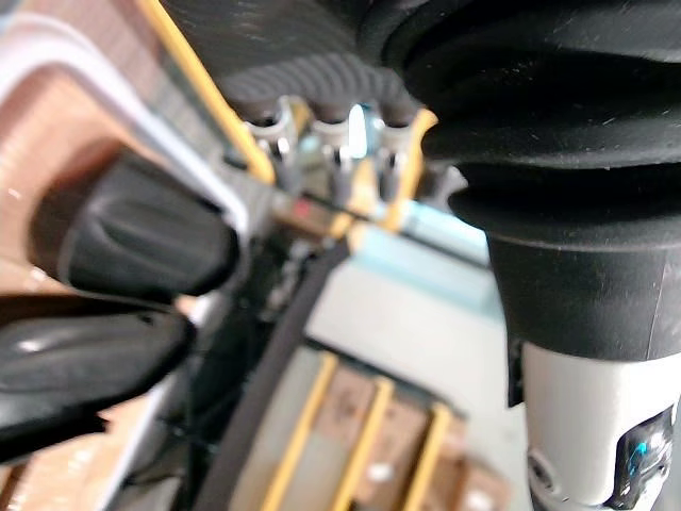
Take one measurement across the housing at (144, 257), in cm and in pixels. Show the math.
Real span ≈ 13.1 cm
Edge pixels: (120, 295), (188, 190)
Apparent span = sqrt((188 - 120)^2 + (295 - 190)^2) = 125 px
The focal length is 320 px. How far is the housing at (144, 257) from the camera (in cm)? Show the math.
Distance = focal length * real span / apparent span = 320 * 13.1 / 125 = 33.5 cm
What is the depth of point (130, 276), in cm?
33.3
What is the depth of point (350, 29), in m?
0.066
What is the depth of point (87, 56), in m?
0.235
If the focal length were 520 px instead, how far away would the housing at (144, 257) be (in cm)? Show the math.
Distance = focal length * real span / apparent span = 520 * 13.1 / 125 = 54.5 cm
